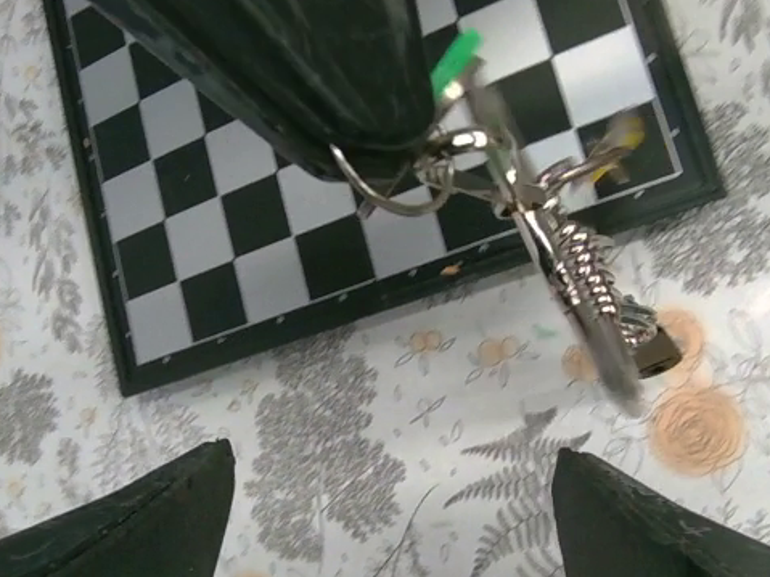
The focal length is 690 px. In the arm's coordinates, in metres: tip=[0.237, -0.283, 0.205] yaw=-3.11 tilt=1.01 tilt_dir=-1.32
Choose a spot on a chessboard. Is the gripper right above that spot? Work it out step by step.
Chessboard: pixel (245, 262)
Spot straight below the gripper: (524, 459)
Gap right in the image: about -0.138 m
Gap up in the image: about 0.100 m
Image right, in the arm's axes = (cos(yaw), sin(yaw)) = (cos(-3.11), sin(-3.11)) = (-1.000, -0.032)
Image up, in the arm's axes = (-sin(yaw), cos(yaw)) = (0.032, -1.000)
Move = gap right * image right + gap up * image up = -0.138 * (-1.000, -0.032) + 0.100 * (0.032, -1.000) = (0.141, -0.096) m
Target = tip + move = (0.237, -0.283) + (0.141, -0.096) = (0.378, -0.379) m
Length of the move = sqrt(0.141^2 + (-0.096)^2) = 0.171 m
Lined up (within 0.02 m)? 0.171 >= 0.02, so no
